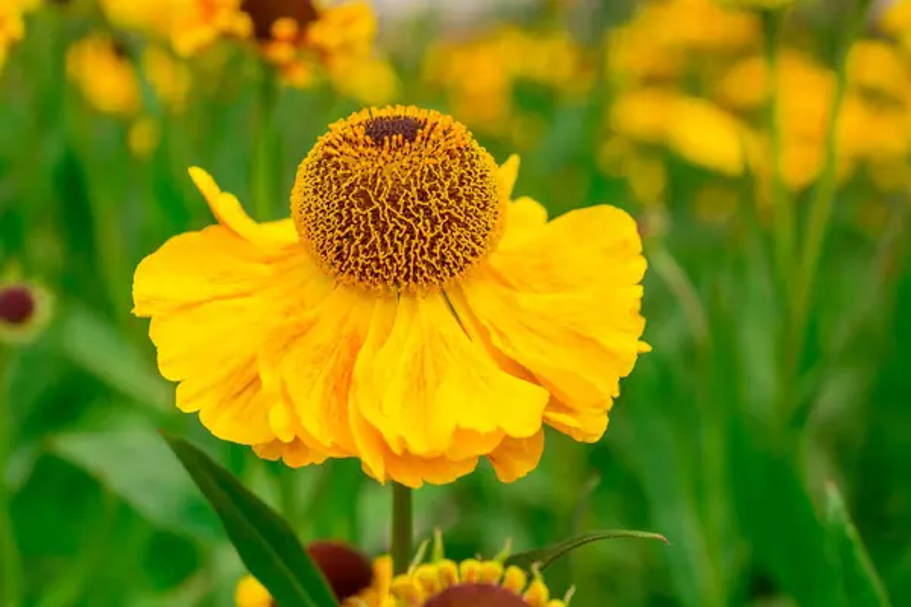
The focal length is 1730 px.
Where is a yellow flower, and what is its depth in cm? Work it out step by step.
Position in the image: (398, 307)
Edge pixels: (138, 307), (639, 316)
Size in pixels = √((639 - 138)² + (316 - 307)²) = 501 px
Physical size ≈ 4.8 cm
Distance = focal length × physical size / size in pixels = 1730 × 4.8 / 501 = 16.6 cm
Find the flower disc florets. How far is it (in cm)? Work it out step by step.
Position in the image: (398, 201)
Edge pixels: (292, 198), (503, 204)
Size in pixels = √((503 - 292)² + (204 - 198)²) = 211 px
Physical size ≈ 2.0 cm
Distance = focal length × physical size / size in pixels = 1730 × 2.0 / 211 = 16.4 cm
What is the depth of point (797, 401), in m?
0.24
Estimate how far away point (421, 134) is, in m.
0.17
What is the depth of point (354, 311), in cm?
16.7
